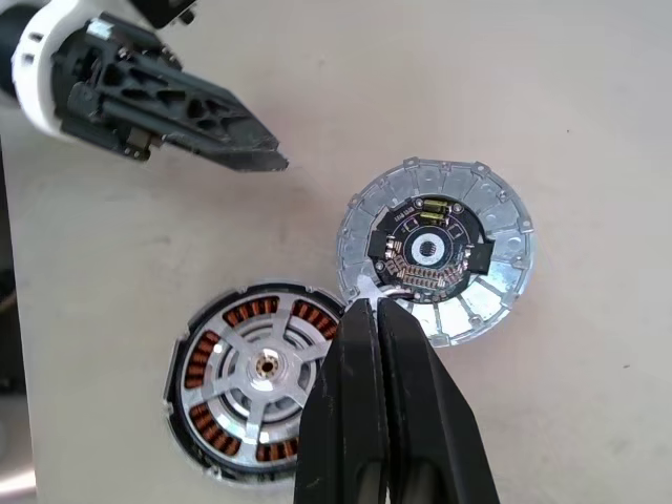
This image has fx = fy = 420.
Question: Find which of pixel (446, 389) and the spoked rotor at (263, 368) lies farther from the camera. Reply in plain English.
Answer: Out of pixel (446, 389) and the spoked rotor at (263, 368), the one further from the camera is the spoked rotor at (263, 368).

Question: Find which of the motor housing at (205, 415) and pixel (591, 365) lies farther from the camera. Reply in plain English.
Answer: Out of the motor housing at (205, 415) and pixel (591, 365), the one further from the camera is pixel (591, 365).

Question: Distance of the spoked rotor at (263, 368) relative to pixel (89, 127)? Reply in plain English.
Answer: The real-world distance between pixel (89, 127) and the spoked rotor at (263, 368) is approximately 13.2 centimeters.

Question: How far back from the lens is the lid at (436, 252)? Reply in plain English.
Answer: The lid at (436, 252) sits 19.0 centimeters from the camera.

Question: Tell me the distance from the camera to pixel (644, 483). Reply in plain English.
Answer: The camera sees pixel (644, 483) at a depth of 17.5 centimeters.

Question: Between the motor housing at (205, 415) and the lid at (436, 252), what's the distance? Reply in plain English.
Answer: The Euclidean distance from the motor housing at (205, 415) to the lid at (436, 252) measures 12.4 centimeters.

